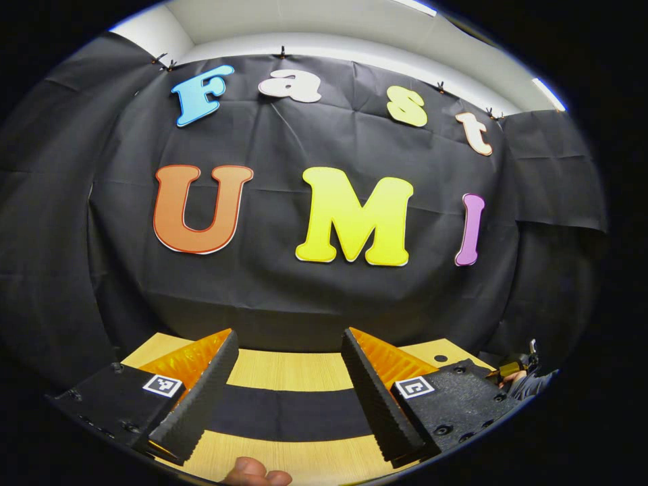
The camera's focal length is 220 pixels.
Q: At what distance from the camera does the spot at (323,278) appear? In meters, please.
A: Roughly 0.579 m.
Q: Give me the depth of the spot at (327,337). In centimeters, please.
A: Roughly 60.7 cm.
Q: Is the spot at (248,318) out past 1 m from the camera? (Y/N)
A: N.
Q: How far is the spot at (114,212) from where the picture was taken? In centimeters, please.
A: Roughly 43.6 cm.
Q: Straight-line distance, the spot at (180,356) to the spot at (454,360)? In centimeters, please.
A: Roughly 84.0 cm.
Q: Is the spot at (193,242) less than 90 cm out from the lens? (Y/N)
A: Y.
